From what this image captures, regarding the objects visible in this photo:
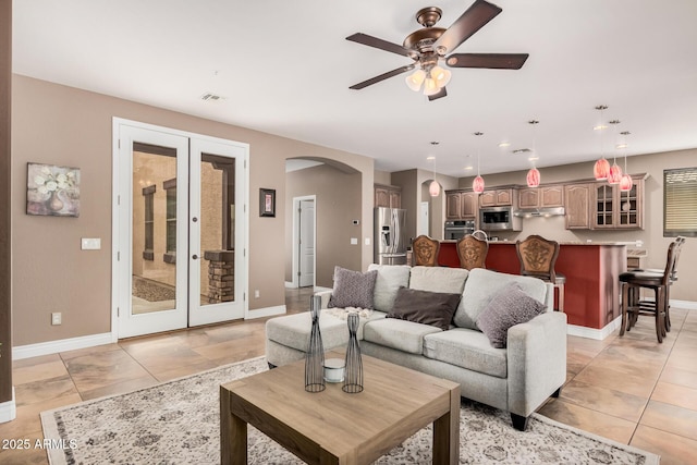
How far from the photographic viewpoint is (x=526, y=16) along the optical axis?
2.62m

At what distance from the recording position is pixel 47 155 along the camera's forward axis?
3803 millimetres

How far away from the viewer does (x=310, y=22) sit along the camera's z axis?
274 centimetres

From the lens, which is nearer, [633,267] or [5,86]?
[5,86]

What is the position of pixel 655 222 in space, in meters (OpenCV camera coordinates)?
(5.46, -0.17, 6.80)

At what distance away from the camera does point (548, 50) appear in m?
3.10

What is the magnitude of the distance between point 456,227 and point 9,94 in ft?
26.9

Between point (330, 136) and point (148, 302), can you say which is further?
point (330, 136)

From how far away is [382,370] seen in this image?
212 centimetres

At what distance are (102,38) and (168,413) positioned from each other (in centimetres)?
284

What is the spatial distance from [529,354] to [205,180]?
4.24 meters

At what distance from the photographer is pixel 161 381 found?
10.1 ft

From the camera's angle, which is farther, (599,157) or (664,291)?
(599,157)

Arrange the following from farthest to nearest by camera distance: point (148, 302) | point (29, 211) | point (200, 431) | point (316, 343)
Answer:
point (148, 302) > point (29, 211) > point (200, 431) > point (316, 343)

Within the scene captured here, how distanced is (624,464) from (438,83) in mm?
2457

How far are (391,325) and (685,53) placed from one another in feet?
10.8

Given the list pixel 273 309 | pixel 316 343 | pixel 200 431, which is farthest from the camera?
pixel 273 309

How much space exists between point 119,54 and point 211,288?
114 inches

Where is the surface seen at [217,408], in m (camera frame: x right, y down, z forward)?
(-0.90, 1.21, 2.61)

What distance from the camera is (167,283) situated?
15.4ft

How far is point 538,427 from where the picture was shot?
2.36 meters

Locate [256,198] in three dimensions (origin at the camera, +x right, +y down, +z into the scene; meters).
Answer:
(-1.32, -0.49, 5.49)

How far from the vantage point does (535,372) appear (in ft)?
7.74
